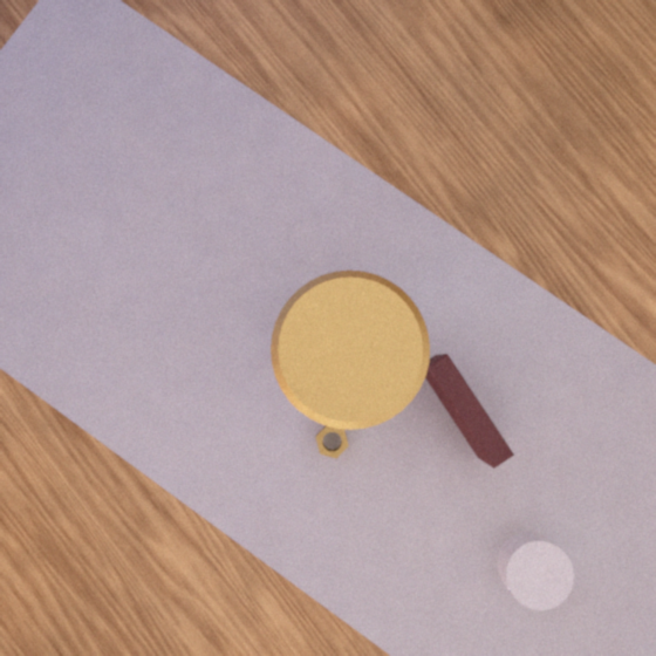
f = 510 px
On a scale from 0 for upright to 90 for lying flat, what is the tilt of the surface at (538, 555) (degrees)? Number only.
90
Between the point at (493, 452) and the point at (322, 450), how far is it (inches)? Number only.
4.1
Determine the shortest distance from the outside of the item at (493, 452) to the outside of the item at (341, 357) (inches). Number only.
0.5
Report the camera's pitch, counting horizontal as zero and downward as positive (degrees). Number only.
86
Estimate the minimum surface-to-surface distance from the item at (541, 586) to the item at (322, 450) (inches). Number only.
4.7
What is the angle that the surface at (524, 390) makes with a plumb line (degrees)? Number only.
90
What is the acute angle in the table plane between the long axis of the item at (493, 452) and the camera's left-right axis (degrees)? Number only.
57
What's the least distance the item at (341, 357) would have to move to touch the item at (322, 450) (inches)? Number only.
0.4
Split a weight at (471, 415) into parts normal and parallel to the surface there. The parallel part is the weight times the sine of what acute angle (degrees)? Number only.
0
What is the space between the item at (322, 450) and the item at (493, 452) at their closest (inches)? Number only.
2.5
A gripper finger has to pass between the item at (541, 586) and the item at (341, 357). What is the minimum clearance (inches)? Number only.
4.8
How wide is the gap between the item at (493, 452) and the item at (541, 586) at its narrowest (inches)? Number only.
2.1
